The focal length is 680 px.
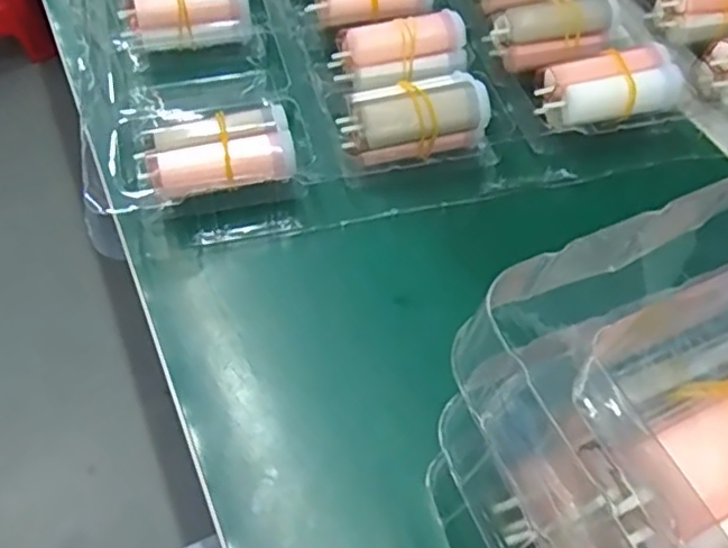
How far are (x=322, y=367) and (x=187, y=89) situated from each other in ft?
0.572

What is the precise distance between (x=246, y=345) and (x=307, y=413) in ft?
0.124

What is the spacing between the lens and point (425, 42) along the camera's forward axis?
341 millimetres

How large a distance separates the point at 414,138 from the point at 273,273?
91 mm

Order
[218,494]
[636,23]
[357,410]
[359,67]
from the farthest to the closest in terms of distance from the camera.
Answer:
1. [636,23]
2. [359,67]
3. [357,410]
4. [218,494]

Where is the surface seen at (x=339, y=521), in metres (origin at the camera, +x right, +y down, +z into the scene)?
(-0.009, 0.088, 0.248)

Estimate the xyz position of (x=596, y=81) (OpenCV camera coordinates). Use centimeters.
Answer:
(11.3, -9.4, 33.0)

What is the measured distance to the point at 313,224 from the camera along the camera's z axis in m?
0.308

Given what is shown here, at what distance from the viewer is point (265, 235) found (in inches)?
11.90

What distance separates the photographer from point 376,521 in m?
0.248

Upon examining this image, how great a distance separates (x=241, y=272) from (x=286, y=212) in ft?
0.115

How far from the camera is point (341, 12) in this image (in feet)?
1.187

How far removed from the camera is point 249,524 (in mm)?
243

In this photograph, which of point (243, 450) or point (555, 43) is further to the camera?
point (555, 43)

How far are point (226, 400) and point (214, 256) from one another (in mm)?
65

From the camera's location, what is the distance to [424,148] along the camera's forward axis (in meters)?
0.321

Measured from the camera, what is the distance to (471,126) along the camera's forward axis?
1.044ft

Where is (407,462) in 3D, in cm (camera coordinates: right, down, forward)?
(1.6, 7.1, 26.2)

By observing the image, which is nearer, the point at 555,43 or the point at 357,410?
the point at 357,410

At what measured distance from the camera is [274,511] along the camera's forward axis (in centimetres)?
24.7

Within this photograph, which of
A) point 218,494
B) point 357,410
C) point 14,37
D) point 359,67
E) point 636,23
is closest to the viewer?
point 218,494

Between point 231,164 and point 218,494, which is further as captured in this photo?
point 231,164

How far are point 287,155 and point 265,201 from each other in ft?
0.090
